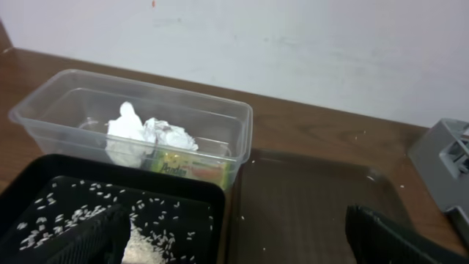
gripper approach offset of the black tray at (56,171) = 213 mm
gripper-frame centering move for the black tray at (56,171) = Left: 264 mm; down: 132 mm
